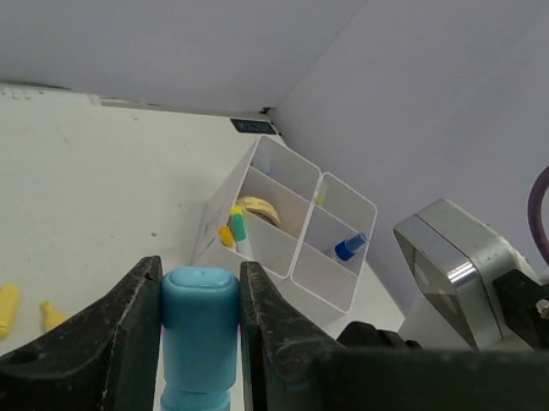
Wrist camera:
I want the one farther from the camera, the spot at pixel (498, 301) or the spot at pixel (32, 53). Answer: the spot at pixel (32, 53)
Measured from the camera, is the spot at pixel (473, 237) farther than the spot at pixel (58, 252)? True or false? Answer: false
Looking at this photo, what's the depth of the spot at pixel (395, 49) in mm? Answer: 842 mm
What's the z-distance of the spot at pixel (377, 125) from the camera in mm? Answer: 870 mm
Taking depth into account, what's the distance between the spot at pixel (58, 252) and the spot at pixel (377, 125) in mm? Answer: 596 mm
